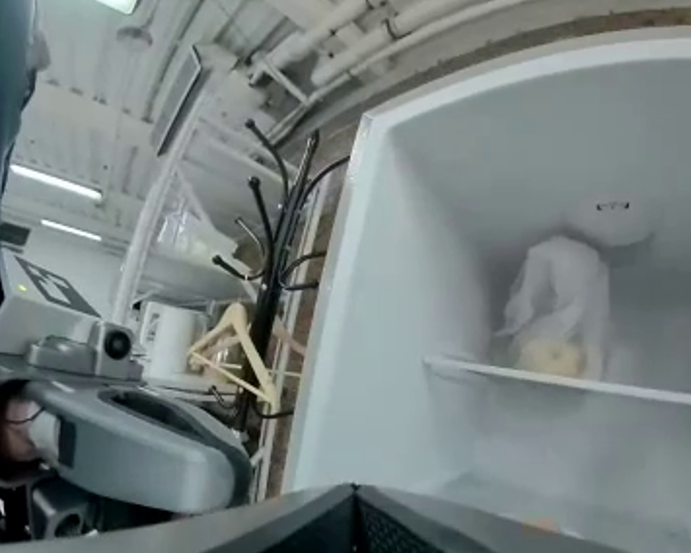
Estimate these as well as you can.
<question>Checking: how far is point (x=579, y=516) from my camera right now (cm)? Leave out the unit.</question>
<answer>30.2</answer>
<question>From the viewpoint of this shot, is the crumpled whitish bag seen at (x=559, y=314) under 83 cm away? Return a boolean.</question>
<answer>True</answer>
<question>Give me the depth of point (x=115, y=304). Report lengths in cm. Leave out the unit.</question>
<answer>76.0</answer>
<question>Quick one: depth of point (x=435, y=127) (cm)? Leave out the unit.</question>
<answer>28.7</answer>
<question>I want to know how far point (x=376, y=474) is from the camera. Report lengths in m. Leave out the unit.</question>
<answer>0.275</answer>
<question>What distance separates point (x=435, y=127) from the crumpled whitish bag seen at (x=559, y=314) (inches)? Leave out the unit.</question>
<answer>11.0</answer>
